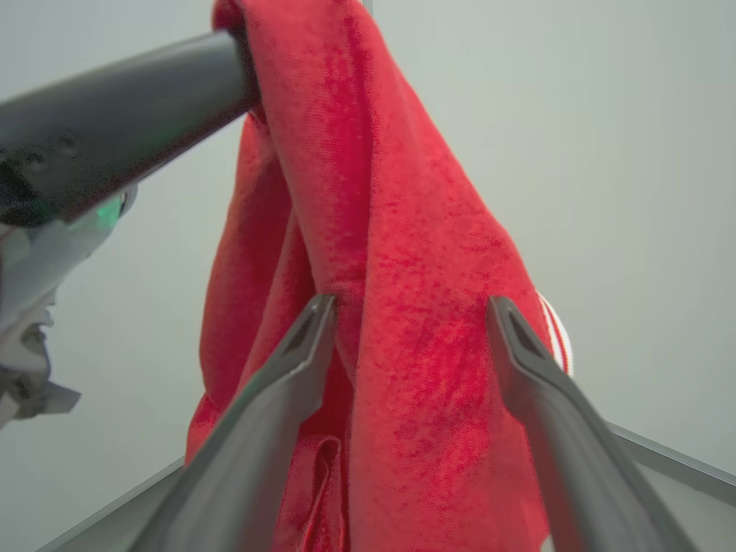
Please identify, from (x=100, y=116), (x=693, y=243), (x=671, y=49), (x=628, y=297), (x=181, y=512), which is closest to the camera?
(x=181, y=512)

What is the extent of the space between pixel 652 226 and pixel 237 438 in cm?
62.8

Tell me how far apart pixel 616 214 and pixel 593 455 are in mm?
597

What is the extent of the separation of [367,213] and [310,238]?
1.8 centimetres

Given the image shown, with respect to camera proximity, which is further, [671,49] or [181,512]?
[671,49]

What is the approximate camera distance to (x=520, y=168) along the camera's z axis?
0.612 metres

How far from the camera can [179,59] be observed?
89 millimetres

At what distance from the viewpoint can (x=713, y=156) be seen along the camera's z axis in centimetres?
44.0

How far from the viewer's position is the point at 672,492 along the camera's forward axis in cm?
58.9

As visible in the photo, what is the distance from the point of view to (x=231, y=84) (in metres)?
0.097

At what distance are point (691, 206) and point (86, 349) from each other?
0.825 meters

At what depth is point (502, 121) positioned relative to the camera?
23.85 inches

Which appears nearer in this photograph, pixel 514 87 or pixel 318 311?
pixel 318 311

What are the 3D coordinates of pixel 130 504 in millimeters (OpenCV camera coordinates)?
(-388, 374, 633)

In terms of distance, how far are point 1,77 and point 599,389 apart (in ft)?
3.011

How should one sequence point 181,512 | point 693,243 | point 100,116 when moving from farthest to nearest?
point 693,243 > point 100,116 > point 181,512

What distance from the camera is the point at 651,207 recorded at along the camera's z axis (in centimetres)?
50.5

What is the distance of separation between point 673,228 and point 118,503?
926 millimetres

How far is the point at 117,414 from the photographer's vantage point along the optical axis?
1.832 ft

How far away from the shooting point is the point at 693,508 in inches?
22.26

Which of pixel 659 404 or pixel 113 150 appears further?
pixel 659 404

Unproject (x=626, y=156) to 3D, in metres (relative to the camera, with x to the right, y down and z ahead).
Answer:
(0.369, -0.171, 0.504)

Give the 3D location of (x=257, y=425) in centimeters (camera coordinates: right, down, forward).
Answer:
(-2.0, 2.8, 7.2)
